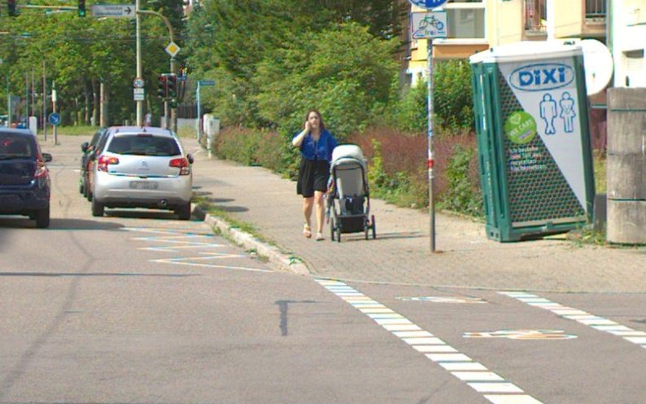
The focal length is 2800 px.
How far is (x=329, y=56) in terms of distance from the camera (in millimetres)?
76002

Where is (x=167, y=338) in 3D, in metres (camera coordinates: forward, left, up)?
(19.60, 1.09, -0.94)

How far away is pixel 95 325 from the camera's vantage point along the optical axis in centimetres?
2090

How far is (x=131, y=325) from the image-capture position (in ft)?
68.6

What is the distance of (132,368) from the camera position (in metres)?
17.1

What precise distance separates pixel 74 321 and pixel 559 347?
4.09m

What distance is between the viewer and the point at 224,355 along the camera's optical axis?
18081 mm

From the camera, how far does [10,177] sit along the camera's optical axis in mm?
41833

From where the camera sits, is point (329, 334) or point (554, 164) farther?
point (554, 164)

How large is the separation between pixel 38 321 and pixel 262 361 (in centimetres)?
378

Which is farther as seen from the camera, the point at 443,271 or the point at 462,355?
the point at 443,271

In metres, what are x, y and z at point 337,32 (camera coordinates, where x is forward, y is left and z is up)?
(76.49, -0.40, 4.59)

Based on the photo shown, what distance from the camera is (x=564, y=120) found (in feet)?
108

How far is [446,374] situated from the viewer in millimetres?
16756

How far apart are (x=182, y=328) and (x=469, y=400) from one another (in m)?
5.65

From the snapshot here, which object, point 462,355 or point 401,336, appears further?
point 401,336

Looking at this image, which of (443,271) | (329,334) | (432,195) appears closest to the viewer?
(329,334)

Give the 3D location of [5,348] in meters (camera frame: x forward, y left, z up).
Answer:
(18.38, 2.09, -0.96)

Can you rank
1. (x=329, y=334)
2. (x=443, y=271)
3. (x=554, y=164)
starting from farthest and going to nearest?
(x=554, y=164) > (x=443, y=271) > (x=329, y=334)

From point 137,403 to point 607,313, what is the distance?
8581mm

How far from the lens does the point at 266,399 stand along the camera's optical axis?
15105 mm

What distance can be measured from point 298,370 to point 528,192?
16138 mm

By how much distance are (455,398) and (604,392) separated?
2.99ft
